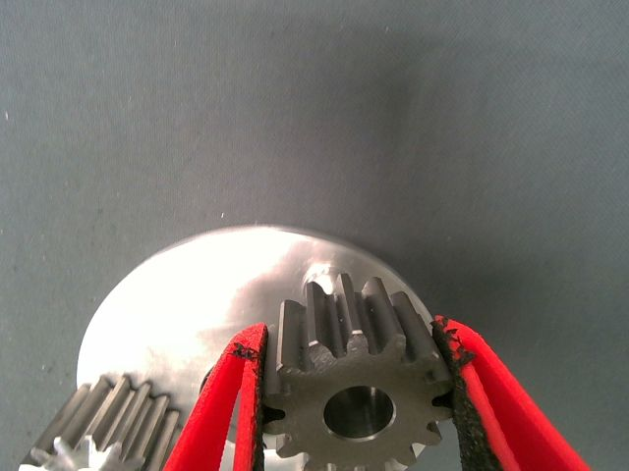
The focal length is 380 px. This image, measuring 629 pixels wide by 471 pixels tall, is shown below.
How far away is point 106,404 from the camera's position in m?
0.125

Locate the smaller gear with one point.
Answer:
(349, 393)

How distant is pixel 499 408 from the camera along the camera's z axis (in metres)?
0.070

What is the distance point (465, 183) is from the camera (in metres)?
0.127

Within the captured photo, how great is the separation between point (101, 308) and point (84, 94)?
70 mm

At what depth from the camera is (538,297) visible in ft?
0.469

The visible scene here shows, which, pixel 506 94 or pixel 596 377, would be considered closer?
pixel 506 94

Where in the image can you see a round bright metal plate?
[186,305]

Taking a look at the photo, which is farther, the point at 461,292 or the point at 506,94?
the point at 461,292

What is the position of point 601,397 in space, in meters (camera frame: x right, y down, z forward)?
(0.119, 0.071, 0.158)

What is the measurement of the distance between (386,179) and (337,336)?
2.44 inches

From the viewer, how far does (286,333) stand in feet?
0.278

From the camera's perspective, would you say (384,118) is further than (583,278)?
No

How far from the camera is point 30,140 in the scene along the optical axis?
0.115 meters

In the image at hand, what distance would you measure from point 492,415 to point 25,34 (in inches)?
5.93

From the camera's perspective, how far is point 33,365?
14.1 centimetres

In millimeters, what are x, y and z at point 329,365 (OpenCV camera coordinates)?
(2, 28, 77)

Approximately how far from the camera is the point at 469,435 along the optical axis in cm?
7.2

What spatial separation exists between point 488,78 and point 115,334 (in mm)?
151
